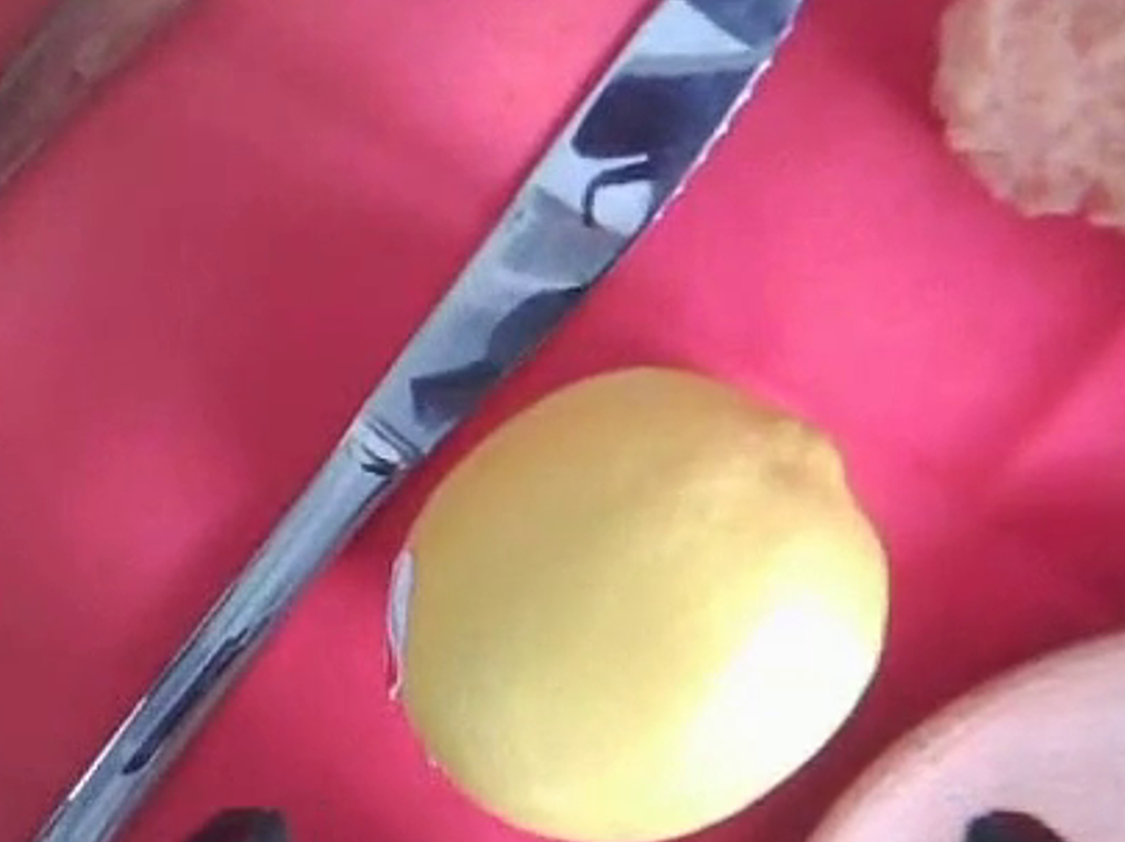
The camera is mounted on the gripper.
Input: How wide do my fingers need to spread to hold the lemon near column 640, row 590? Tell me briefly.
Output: Approximately 5.9 cm.
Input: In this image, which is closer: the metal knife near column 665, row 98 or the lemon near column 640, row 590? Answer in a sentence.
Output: Pretty sure it's the lemon.
